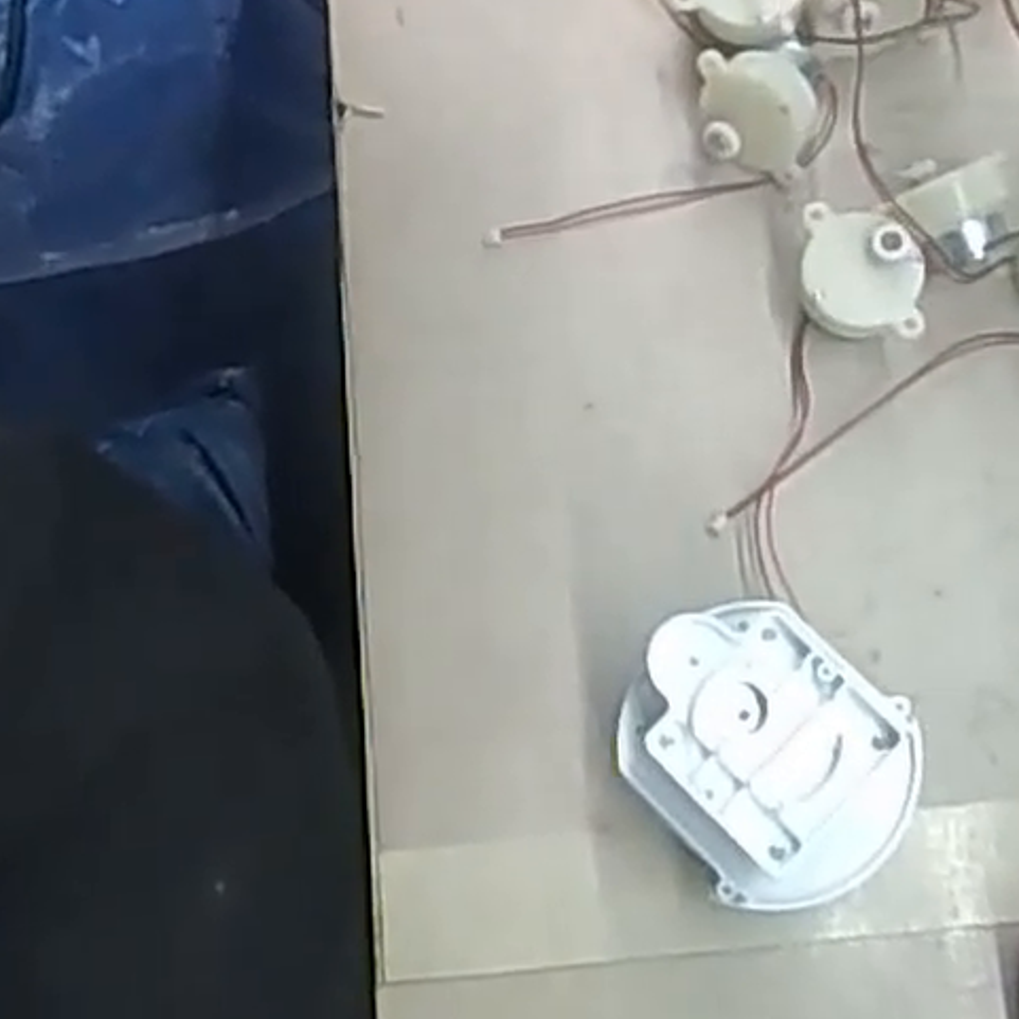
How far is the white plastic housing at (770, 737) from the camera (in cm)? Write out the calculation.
Edge pixels: (768, 600), (768, 912)
Actual span: about 7.5 cm
Span in pixels = 912 - 600 = 312 px
Focal length: about 1470 px
Distance = focal length * actual span / span in pixels = 1470 * 7.5 / 312 = 35.3 cm
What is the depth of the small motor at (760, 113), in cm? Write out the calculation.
Edge pixels: (777, 48), (777, 180)
Actual span: about 3.7 cm
Span in pixels = 180 - 48 = 132 px
Distance = focal length * actual span / span in pixels = 1470 * 3.7 / 132 = 41.2 cm
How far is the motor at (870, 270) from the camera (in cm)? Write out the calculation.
Edge pixels: (862, 211), (862, 339)
Actual span: about 3.5 cm
Span in pixels = 339 - 211 = 128 px
Distance = focal length * actual span / span in pixels = 1470 * 3.5 / 128 = 40.2 cm
